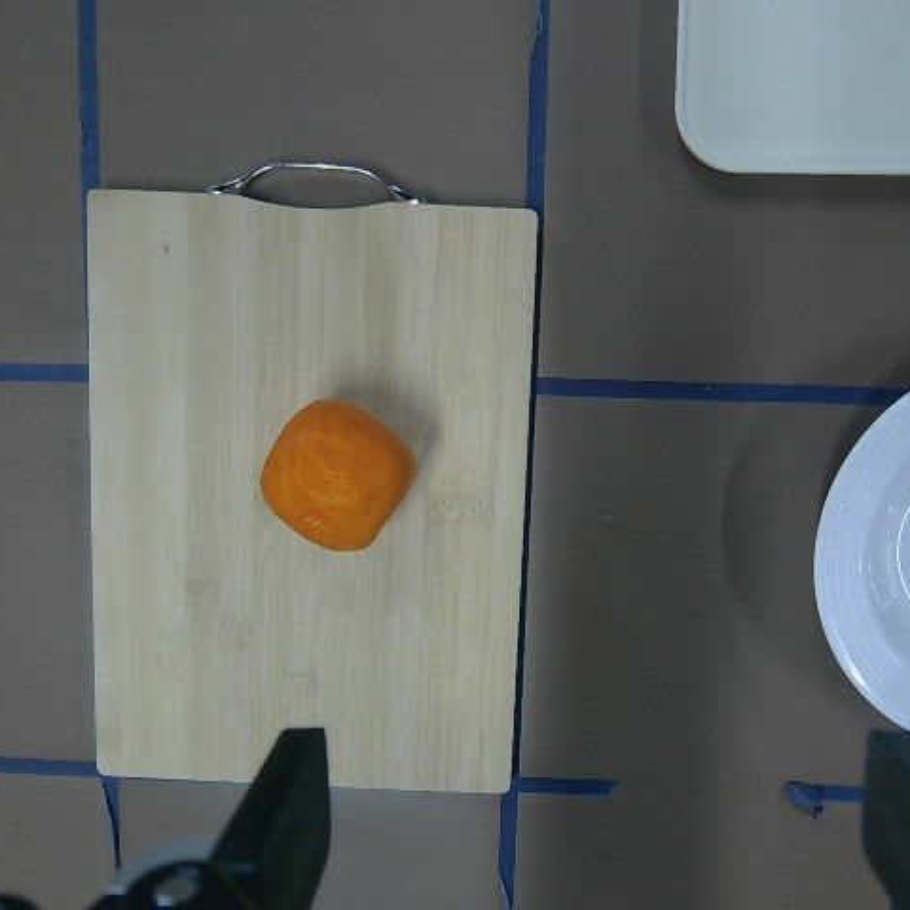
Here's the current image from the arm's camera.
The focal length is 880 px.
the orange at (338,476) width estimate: 6.9 cm.
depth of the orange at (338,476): 42.7 cm.
